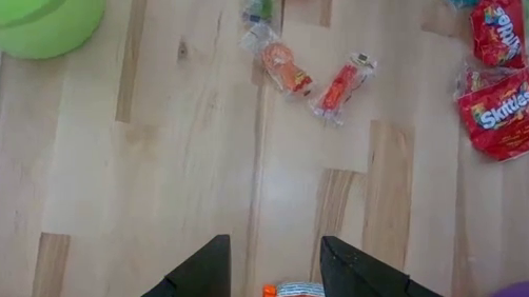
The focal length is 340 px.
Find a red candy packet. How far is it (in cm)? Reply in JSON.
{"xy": [502, 110], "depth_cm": 30.5}
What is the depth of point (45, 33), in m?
0.23
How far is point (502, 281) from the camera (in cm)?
30.8
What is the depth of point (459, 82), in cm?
31.9
